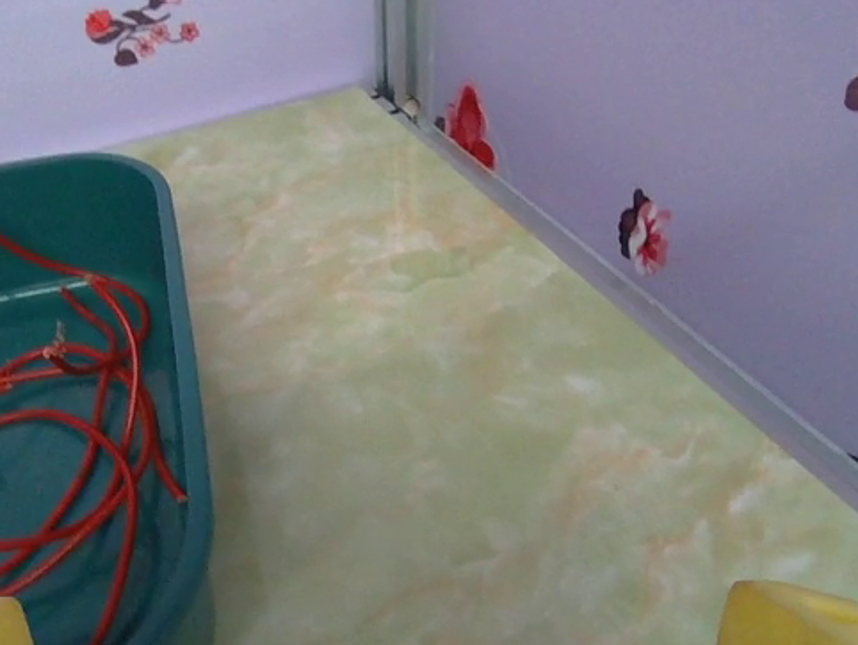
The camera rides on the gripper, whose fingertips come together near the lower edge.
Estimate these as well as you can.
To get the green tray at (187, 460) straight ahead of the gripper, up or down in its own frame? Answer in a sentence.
Move down.
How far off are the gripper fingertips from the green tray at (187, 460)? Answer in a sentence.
It measures 3.7 in.
